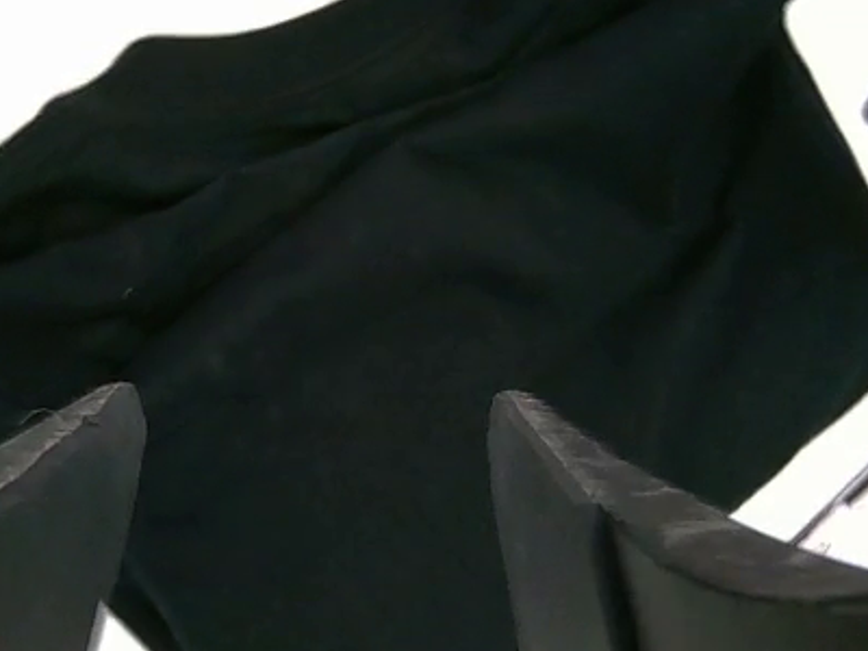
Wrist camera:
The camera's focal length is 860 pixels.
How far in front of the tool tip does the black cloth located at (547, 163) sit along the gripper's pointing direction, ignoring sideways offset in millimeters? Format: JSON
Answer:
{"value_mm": 123}
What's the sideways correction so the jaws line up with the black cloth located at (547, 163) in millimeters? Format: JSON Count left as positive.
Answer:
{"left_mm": -69}
